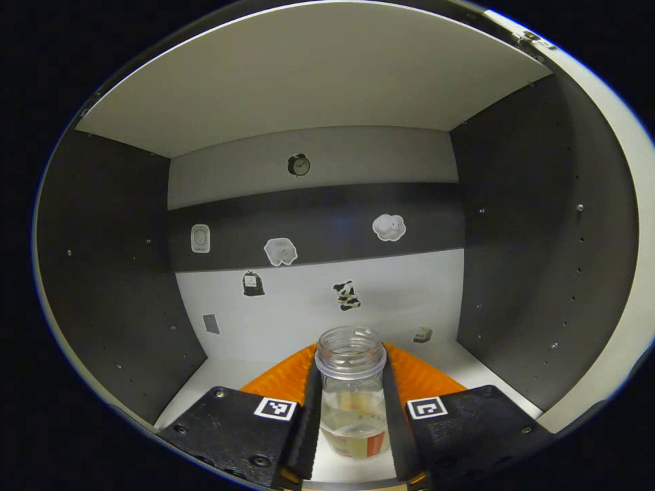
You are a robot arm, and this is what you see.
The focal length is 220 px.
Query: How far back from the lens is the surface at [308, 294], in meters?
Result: 0.301 m
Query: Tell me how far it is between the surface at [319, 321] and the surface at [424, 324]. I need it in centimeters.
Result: 16.7 cm
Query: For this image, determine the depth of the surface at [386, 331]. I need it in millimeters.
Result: 307 mm
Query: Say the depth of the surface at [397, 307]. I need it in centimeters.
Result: 30.1 cm
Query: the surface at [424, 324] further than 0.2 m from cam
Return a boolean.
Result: true
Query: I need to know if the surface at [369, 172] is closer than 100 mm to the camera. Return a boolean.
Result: false
